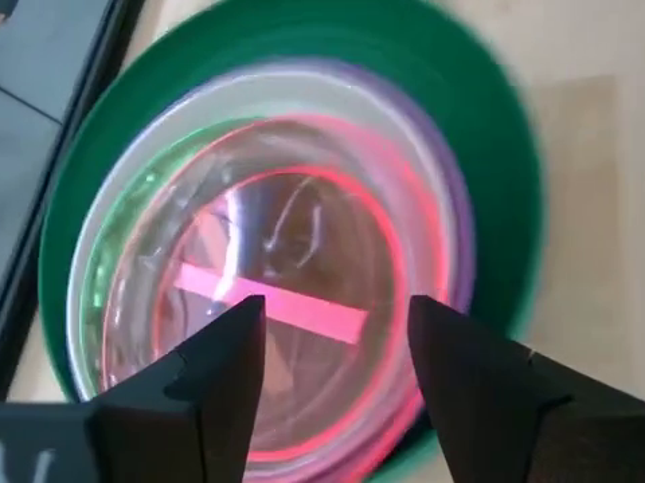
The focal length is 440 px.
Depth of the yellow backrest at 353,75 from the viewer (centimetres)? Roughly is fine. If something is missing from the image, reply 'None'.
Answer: None
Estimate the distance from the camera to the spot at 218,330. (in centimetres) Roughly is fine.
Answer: 8
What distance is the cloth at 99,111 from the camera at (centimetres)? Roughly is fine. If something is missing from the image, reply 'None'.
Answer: None
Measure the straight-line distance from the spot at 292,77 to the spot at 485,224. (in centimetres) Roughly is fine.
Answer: 11
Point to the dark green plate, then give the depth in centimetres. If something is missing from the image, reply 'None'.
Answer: 512,175, 17 centimeters
